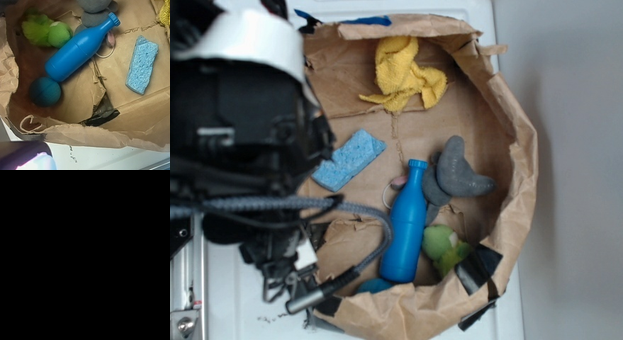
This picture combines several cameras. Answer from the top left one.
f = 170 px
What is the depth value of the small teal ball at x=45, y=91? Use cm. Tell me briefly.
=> In this image, the depth of the small teal ball at x=45, y=91 is roughly 20.7 centimeters.
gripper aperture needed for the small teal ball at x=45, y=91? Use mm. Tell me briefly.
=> Measured across, the small teal ball at x=45, y=91 comes to 40 millimeters.
